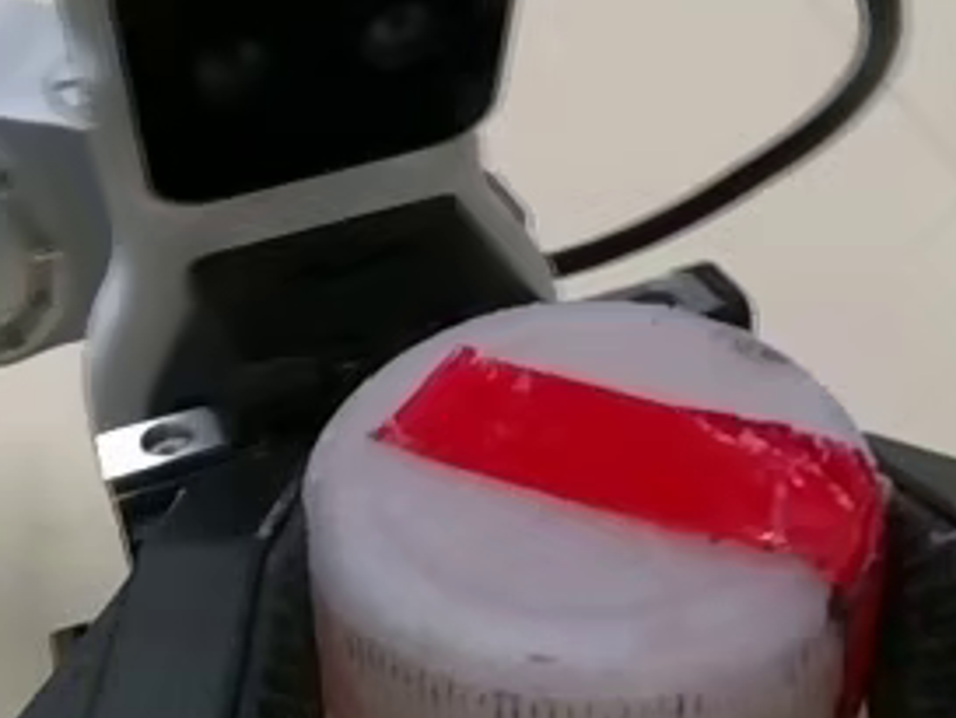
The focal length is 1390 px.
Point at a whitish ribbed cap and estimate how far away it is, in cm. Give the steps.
Location: (576, 698)
Opposite edges: (316, 605), (828, 605)
Apparent span = 828 - 316 = 512 px
Physical span ≈ 3.0 cm
Depth = focal length · physical span / apparent span = 1390 · 3.0 / 512 = 8.1 cm
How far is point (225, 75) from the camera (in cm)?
13.3
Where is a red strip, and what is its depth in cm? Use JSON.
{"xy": [716, 478], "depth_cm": 8.3}
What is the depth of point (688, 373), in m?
0.092
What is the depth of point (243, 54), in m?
0.131
